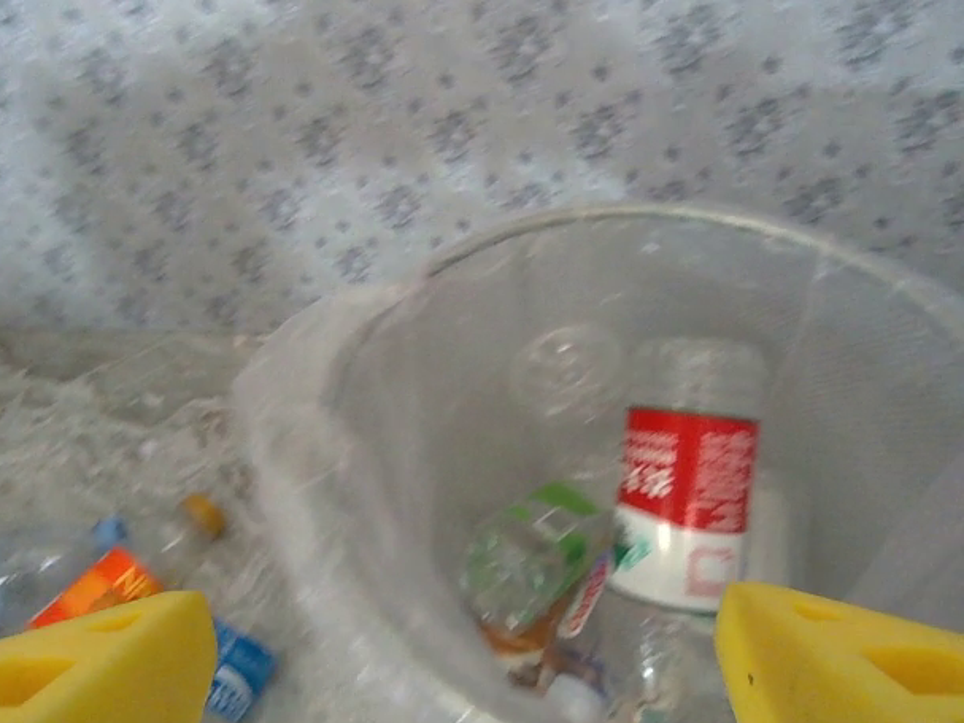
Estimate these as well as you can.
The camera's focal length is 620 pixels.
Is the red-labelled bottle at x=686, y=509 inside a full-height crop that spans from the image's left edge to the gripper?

No.

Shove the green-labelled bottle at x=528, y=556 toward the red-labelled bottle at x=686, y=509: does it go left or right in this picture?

Right.

